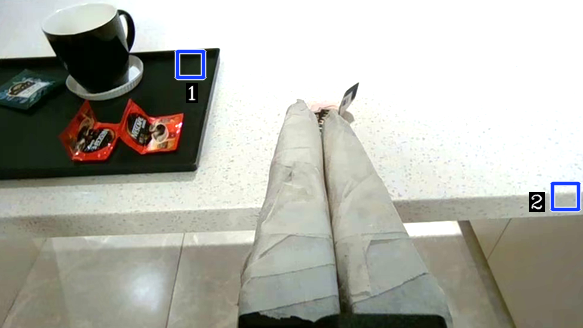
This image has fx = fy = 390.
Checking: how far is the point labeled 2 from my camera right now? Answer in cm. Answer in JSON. {"estimate_cm": 38.0}
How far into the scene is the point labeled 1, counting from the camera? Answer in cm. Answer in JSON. {"estimate_cm": 56.2}
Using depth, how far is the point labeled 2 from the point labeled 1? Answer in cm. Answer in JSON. {"estimate_cm": 49.1}
